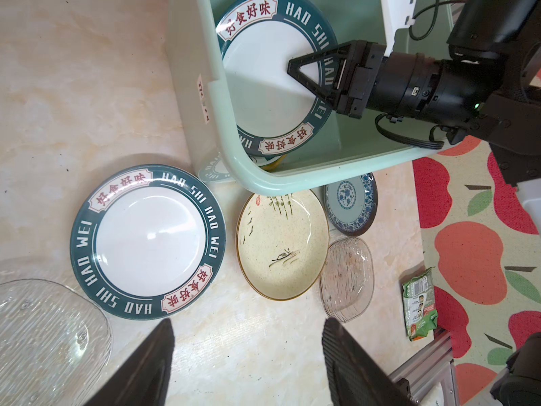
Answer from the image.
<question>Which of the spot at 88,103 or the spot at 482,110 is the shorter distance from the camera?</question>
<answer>the spot at 482,110</answer>
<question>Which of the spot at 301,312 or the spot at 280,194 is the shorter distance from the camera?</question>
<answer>the spot at 280,194</answer>
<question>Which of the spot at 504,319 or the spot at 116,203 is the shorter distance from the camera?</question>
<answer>the spot at 116,203</answer>
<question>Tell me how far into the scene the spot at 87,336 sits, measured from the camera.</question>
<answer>roughly 25 cm</answer>
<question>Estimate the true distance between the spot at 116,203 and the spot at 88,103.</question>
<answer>roughly 12 cm</answer>
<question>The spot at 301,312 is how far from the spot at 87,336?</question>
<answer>roughly 32 cm</answer>
